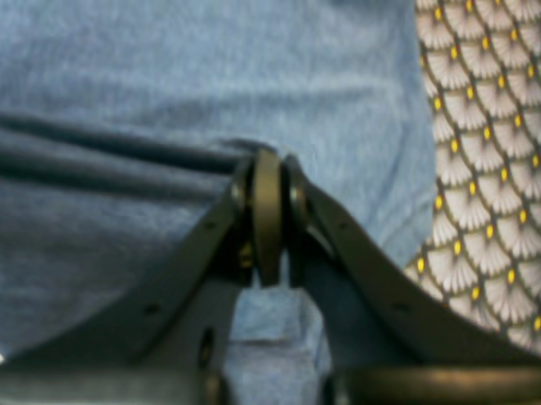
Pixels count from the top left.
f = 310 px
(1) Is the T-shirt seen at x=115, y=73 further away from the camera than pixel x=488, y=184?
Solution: no
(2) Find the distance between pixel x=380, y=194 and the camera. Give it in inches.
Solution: 6.9in from the camera.
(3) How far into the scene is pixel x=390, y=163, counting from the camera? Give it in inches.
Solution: It's about 7.0in away.
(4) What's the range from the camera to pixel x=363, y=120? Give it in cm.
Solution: Estimated at 18.2cm.
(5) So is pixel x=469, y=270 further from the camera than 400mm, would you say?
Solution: no
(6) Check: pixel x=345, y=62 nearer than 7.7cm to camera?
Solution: no
